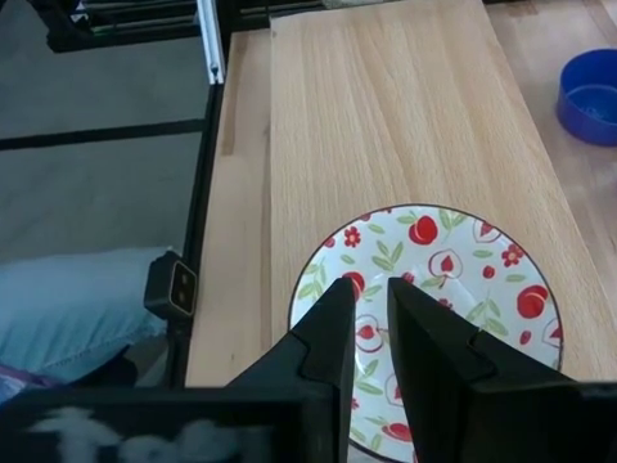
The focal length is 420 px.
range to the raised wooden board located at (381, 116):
12 inches
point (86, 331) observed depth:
26 inches
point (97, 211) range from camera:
61 inches
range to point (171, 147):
64 inches
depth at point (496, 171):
11 inches
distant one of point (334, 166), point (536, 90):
point (536, 90)
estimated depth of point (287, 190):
12 inches
